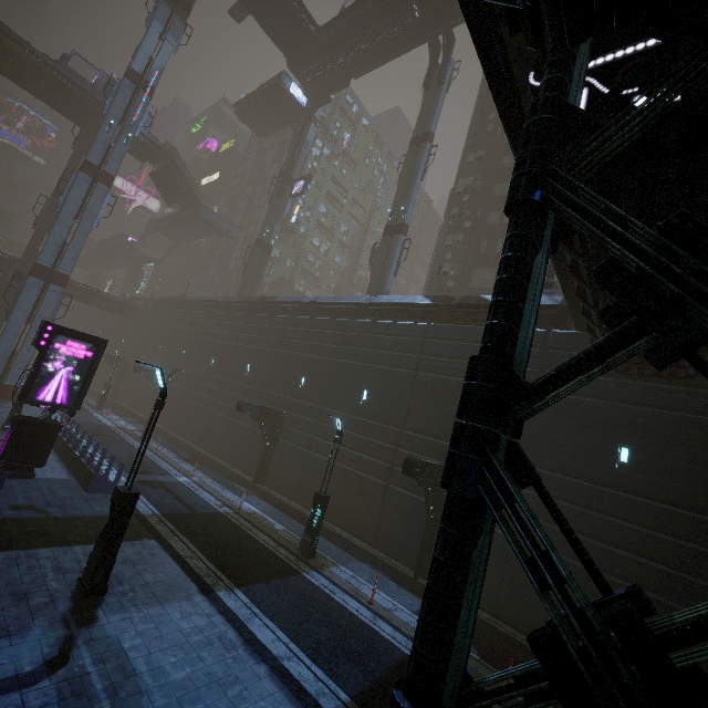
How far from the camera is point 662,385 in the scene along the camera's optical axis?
12852 millimetres

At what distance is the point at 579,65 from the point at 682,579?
14.6 meters

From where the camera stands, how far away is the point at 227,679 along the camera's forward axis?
7270 mm

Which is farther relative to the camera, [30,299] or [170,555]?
[30,299]

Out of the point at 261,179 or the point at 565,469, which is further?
the point at 261,179

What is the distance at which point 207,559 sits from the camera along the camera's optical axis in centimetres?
1181

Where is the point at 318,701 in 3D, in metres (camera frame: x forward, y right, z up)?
(7.38, -0.75, -7.25)

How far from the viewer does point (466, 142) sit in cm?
3478

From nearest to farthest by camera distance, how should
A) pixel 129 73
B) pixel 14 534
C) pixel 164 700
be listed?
pixel 164 700 < pixel 14 534 < pixel 129 73

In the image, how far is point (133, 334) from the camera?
1841 inches

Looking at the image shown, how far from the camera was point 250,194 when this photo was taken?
200 feet

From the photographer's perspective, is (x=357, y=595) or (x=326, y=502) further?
(x=326, y=502)

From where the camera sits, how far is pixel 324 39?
118ft

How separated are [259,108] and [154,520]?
51.5m

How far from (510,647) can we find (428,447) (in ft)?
25.5

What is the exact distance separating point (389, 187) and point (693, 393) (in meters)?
72.0

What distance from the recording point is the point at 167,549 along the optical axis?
11.7 meters

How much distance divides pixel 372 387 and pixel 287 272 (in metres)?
41.4

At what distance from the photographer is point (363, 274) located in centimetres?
6969

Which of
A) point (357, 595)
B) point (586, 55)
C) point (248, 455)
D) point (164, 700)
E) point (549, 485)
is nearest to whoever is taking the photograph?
point (586, 55)

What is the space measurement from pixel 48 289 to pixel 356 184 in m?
54.8

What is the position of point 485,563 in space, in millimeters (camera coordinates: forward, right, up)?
(3541, 1311, -2097)

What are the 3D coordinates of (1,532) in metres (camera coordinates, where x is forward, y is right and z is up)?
(9.98, -9.94, -5.04)
